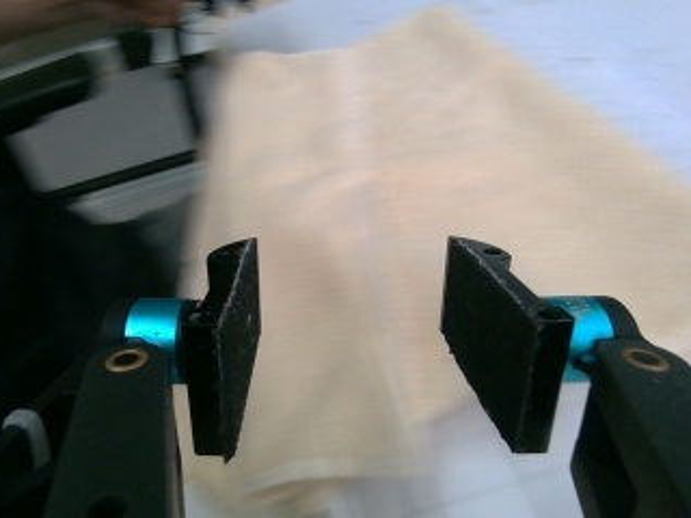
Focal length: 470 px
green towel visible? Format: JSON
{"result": false}
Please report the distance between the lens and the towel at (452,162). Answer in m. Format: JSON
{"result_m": 0.302}
